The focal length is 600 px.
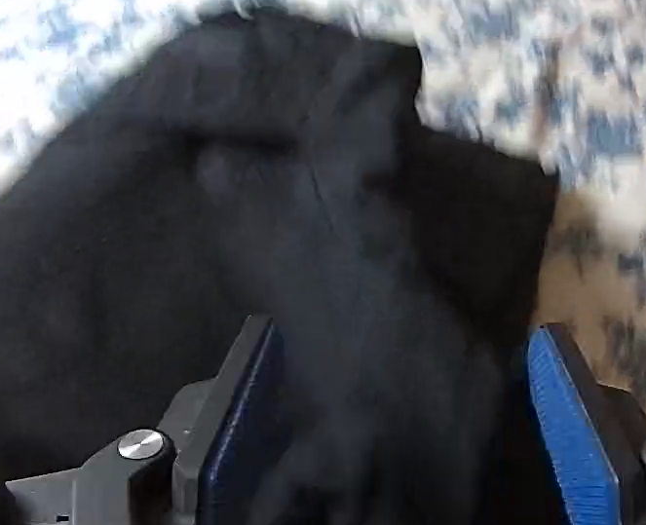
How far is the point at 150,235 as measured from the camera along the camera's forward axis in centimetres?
23.2

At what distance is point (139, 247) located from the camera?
22.8 centimetres

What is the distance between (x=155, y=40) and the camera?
1.509 feet

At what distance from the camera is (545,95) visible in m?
0.418

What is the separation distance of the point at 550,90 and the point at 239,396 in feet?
1.340

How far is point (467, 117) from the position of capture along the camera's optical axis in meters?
0.396

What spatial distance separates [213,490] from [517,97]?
403 mm

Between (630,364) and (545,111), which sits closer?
(630,364)

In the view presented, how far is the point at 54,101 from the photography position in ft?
1.307

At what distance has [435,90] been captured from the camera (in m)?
0.416

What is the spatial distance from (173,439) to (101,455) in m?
0.011

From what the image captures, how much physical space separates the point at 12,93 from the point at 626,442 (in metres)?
0.459

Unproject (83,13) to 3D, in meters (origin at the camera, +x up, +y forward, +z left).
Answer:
(0.223, 0.496, 0.232)

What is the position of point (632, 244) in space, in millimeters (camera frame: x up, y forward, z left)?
(6, 317, -180)

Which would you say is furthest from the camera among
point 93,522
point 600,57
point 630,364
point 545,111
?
point 600,57

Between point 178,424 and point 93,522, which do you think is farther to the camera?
point 178,424

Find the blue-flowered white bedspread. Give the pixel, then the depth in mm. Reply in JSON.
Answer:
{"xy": [617, 75], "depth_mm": 440}

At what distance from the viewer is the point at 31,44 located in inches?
17.96
